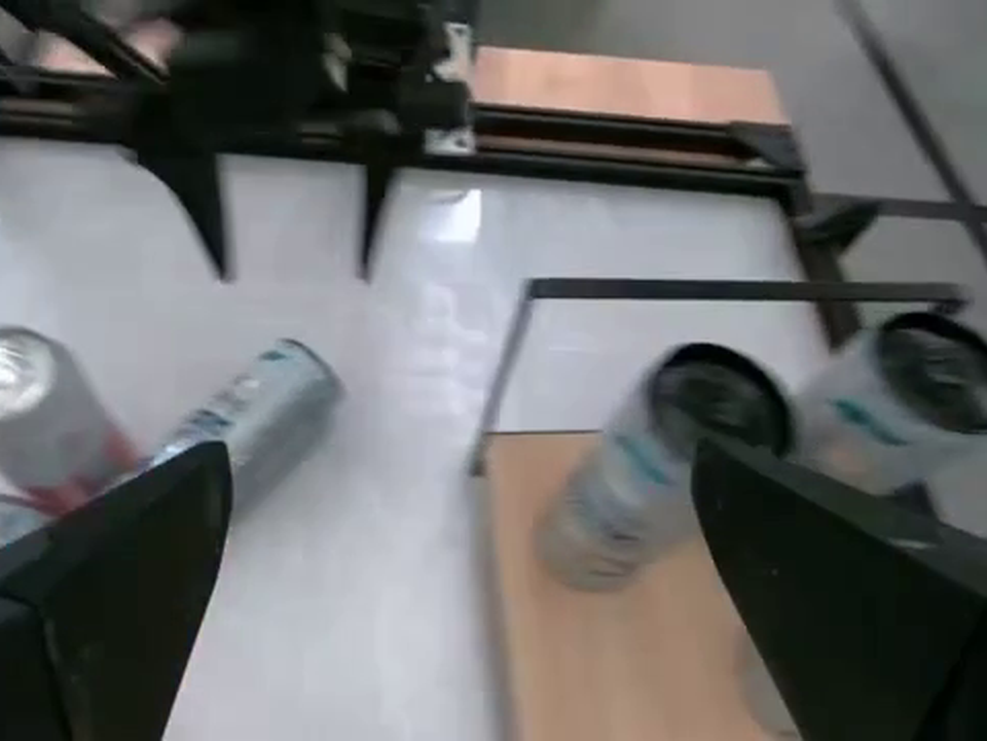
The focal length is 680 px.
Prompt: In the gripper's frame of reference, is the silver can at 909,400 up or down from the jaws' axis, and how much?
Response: down: 0.04 m

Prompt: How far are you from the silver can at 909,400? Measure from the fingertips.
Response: 0.22 m

